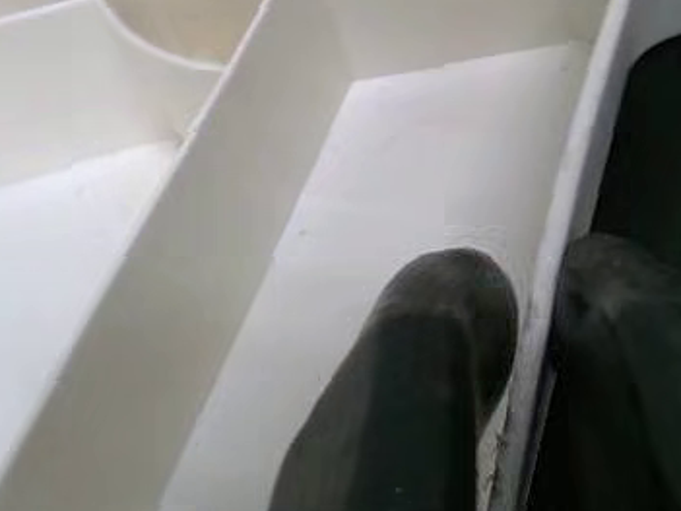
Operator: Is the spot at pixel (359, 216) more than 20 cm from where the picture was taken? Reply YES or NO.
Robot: NO.
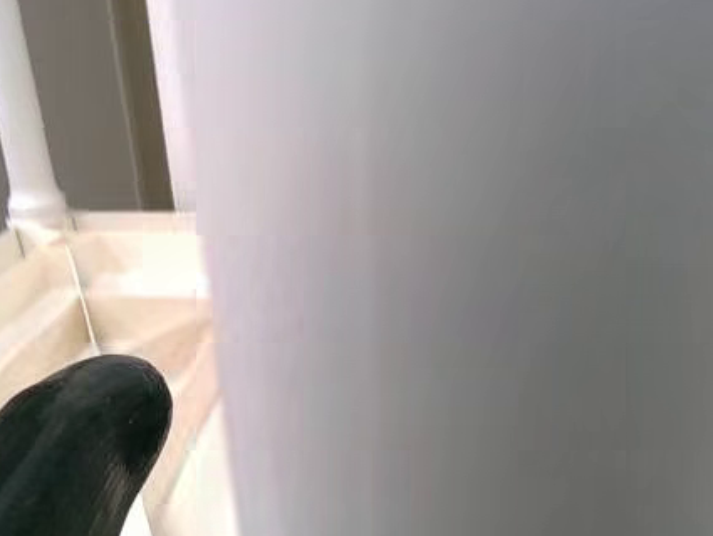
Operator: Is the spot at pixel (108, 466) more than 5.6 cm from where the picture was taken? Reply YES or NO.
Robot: YES.
